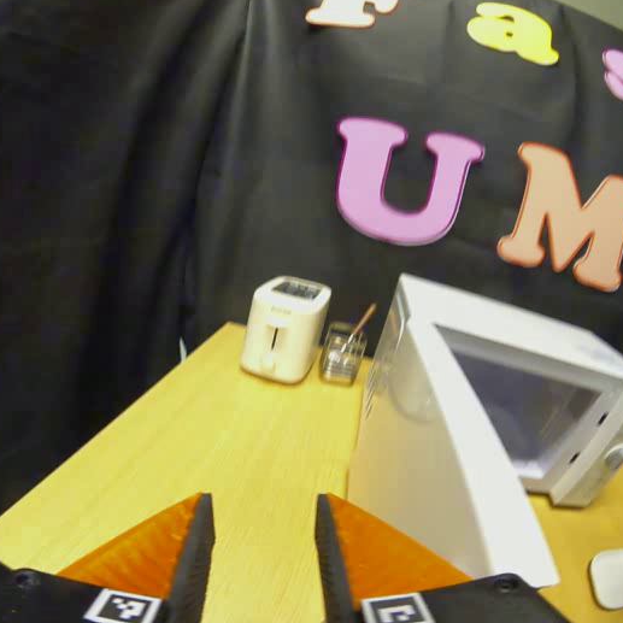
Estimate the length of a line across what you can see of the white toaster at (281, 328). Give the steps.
True size ≈ 12.8 cm
Opposite edges: (247, 319), (318, 338)
Size in pixels = sqrt((318 - 247)^2 + (338 - 319)^2) = 73 px
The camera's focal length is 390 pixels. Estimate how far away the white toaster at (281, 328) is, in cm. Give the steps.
Distance from the camera = focal length * true size / size in pixels = 390 * 12.8 / 73 = 68.4 cm
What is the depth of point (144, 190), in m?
0.705
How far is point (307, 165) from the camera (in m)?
0.787
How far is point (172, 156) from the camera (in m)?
0.722
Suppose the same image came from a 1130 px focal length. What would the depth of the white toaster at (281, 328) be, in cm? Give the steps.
Distance from the camera = focal length * true size / size in pixels = 1130 * 12.8 / 73 = 198.1 cm
